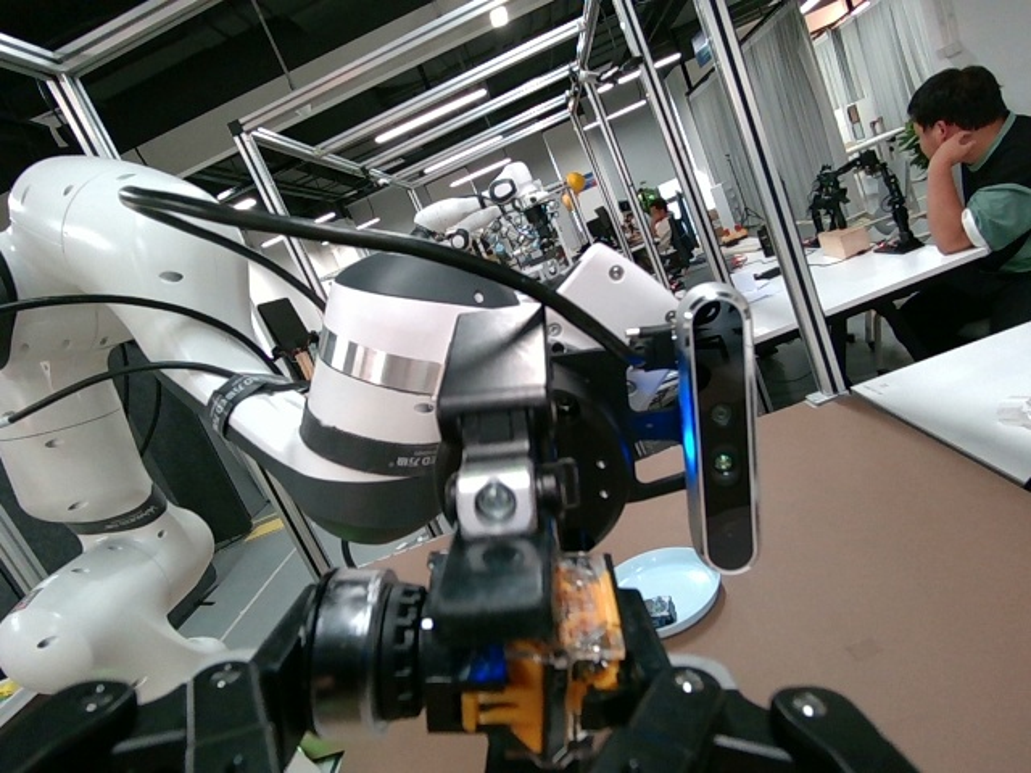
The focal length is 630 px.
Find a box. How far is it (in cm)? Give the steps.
Pixel: (846, 242)
Opposite edges: (821, 247), (869, 240)
Apparent size = sqrt((869 - 821)^2 + (247 - 240)^2) = 49 px
Real size ≈ 20.1 cm
Distance = focal length * real size / apparent size = 630 * 20.1 / 49 = 258.4 cm
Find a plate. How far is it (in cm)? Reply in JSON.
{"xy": [674, 572], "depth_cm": 87.4}
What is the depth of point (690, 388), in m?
0.202
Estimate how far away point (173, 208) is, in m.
0.217
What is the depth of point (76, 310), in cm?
51.4
